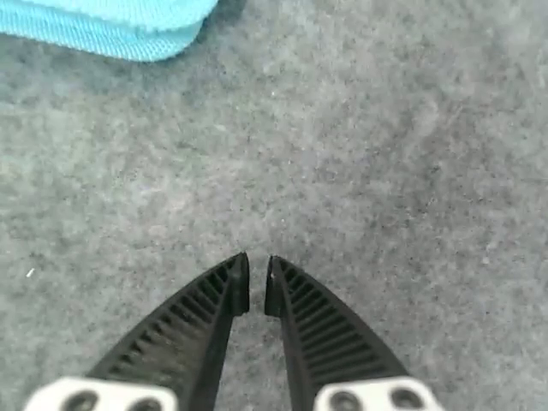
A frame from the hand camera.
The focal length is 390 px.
pixel (380, 395) depth value: 0.072 m
pixel (519, 328) depth value: 0.147 m
pixel (533, 173) depth value: 0.153 m
pixel (339, 225) depth value: 0.141 m
pixel (424, 139) depth value: 0.148 m
pixel (492, 96) depth value: 0.153 m
